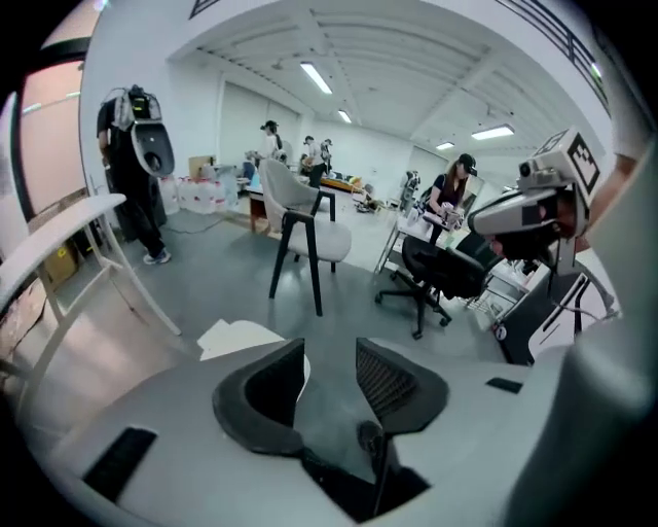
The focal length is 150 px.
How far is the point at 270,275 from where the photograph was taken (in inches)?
45.31

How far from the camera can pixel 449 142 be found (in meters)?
2.792

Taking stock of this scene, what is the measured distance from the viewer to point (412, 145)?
4.305 meters

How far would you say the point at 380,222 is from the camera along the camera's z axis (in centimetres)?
364.6

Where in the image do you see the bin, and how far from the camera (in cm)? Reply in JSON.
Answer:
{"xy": [242, 337], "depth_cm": 39.0}

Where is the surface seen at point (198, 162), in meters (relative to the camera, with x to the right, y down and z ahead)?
(-2.319, -1.802, 1.958)

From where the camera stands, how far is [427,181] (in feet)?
15.816

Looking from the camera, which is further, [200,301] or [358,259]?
[358,259]

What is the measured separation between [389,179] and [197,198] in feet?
18.434

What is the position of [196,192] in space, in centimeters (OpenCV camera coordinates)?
(-190.7, -101.6, 170.5)

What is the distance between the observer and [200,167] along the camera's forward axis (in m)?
2.043

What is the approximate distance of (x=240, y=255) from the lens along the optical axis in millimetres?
1253

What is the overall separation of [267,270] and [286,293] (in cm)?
28.8

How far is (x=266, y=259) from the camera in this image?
4.227 feet

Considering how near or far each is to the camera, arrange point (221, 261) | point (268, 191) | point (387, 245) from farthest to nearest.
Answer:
point (387, 245) > point (221, 261) > point (268, 191)

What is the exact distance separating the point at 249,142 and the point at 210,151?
1.115 meters

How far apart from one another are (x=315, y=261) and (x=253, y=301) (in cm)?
54.0
